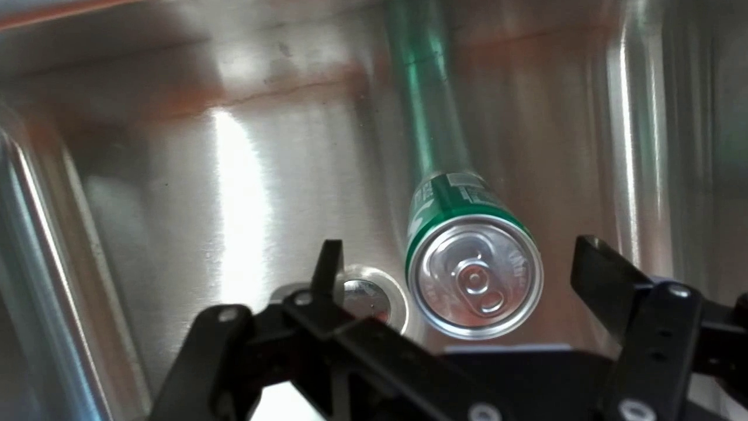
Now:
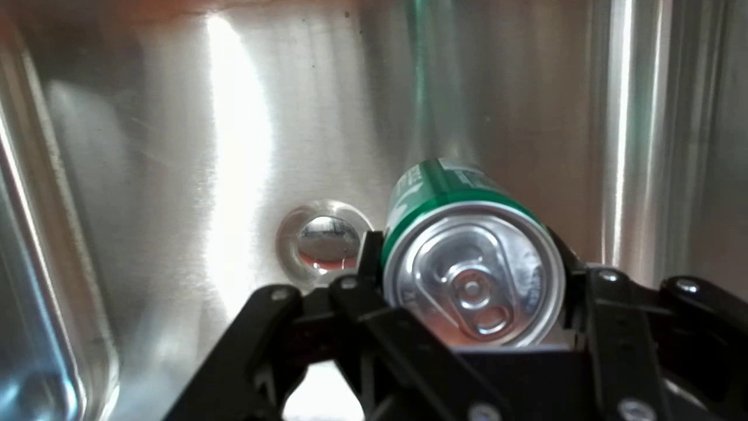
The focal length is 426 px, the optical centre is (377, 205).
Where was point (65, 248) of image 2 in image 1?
[106, 331]
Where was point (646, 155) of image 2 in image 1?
[655, 204]
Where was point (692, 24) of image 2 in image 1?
[684, 87]
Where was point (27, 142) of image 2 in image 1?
[69, 234]
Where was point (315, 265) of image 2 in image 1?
hidden
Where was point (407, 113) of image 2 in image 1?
[424, 178]
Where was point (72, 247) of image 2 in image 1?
[113, 329]
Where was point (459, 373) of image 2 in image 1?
on the gripper
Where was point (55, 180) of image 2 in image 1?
[95, 267]
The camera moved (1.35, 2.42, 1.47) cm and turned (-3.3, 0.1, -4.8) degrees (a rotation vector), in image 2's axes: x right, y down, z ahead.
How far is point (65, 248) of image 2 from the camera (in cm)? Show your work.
Match in image 1: (106, 331)
Lens distortion: small
Without the rotation = (106, 331) rotated by (3.3, -0.1, 4.8) degrees = (100, 282)
Parallax in x = 100 - 65 = 35 px
Pixels from centre = 100 - 377 = -277 px
Depth = (focal length × move right - pixels from centre × move ahead) / parallax = (426 × 1.35 - (-277) × 1.47) / 35 = (575.1 - (-407.19)) / 35 = 982.29 / 35 = 28.1 cm
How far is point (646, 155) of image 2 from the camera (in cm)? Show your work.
Match in image 1: (655, 204)
Lens distortion: small
Without the rotation = (655, 204) rotated by (3.3, -0.1, 4.8) degrees = (654, 203)
Parallax in y = 203 - 155 = 48 px
Pixels from centre = 203 - 205 = -2 px
Depth = (focal length × move down - pixels from centre × move ahead) / parallax = (426 × 2.42 - (-2) × 1.47) / 48 = (1030.92 - (-2.94)) / 48 = 1033.86 / 48 = 21.5 cm
